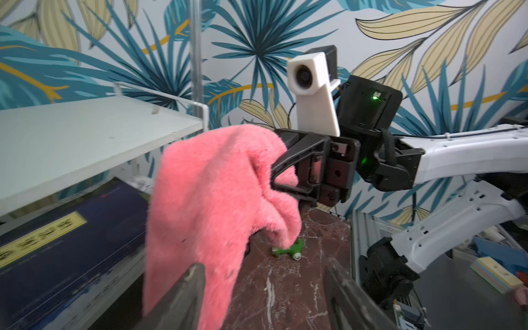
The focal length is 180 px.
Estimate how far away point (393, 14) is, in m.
0.484
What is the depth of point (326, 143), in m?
0.185
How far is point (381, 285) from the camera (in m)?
0.401
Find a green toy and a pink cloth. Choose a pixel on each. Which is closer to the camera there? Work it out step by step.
Green toy: pixel (296, 251), depth: about 51.9 cm
Pink cloth: pixel (215, 201), depth: about 11.5 cm
Compare the depths: 11.5 < 51.9
Closer to the camera: pink cloth
